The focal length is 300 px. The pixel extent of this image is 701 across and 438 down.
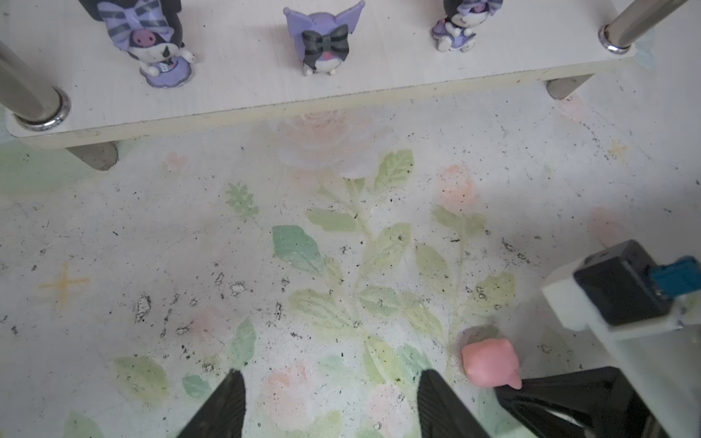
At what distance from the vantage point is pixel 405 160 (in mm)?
293

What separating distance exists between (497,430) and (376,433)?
0.099 meters

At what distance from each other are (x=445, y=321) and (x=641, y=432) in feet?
0.394

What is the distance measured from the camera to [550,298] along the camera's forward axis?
0.182 meters

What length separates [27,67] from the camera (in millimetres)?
159

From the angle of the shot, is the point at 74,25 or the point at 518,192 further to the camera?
the point at 518,192

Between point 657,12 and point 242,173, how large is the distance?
361 millimetres

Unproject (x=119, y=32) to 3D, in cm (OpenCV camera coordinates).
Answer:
(-11.9, -9.0, 14.8)

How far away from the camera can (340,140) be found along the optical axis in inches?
11.28

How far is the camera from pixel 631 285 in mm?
154

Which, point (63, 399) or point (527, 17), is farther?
point (527, 17)

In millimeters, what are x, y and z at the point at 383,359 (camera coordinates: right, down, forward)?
(26, 105, 243)

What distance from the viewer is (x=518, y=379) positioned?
0.776ft

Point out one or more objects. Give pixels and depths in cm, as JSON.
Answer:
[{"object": "floral desk", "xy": [148, 248], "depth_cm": 23.0}]

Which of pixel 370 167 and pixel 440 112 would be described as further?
pixel 440 112

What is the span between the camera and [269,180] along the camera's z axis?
26.3cm

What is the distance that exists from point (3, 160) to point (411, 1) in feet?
1.170

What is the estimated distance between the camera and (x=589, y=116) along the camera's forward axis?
350 millimetres
